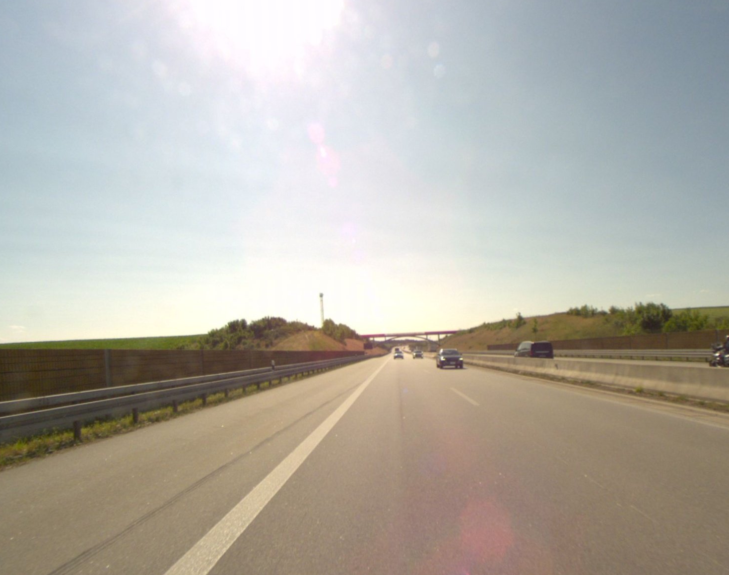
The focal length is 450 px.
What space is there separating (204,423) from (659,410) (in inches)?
444

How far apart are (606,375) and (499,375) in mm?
8957

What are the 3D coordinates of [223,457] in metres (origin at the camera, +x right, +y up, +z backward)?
(-2.32, -2.81, -7.29)

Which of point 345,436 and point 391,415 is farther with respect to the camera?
point 391,415

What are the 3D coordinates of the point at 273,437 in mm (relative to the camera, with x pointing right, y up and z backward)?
(-1798, -2995, -8759)

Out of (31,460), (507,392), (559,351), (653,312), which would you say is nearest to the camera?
(31,460)

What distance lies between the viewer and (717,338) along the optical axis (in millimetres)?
30351

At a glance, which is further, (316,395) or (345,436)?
(316,395)

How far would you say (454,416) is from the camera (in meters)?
10.5

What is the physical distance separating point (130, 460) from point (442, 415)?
6.67m

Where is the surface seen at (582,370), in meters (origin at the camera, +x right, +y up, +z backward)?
(9.03, -3.40, -17.75)

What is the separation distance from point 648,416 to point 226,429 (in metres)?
9.50

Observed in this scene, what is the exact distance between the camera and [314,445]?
8.17 meters

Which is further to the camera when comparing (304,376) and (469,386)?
(304,376)

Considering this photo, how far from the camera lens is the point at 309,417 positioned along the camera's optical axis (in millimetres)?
11455

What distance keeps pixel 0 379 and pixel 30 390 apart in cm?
78

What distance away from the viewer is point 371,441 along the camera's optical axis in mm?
8042

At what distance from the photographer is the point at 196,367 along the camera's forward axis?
17.9 metres

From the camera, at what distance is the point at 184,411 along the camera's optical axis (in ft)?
44.3

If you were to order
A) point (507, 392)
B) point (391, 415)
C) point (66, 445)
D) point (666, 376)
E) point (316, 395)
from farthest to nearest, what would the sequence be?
point (316, 395), point (507, 392), point (666, 376), point (391, 415), point (66, 445)

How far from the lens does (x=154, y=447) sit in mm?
8336

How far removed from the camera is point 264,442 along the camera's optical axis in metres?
8.37

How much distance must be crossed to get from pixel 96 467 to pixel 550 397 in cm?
1213
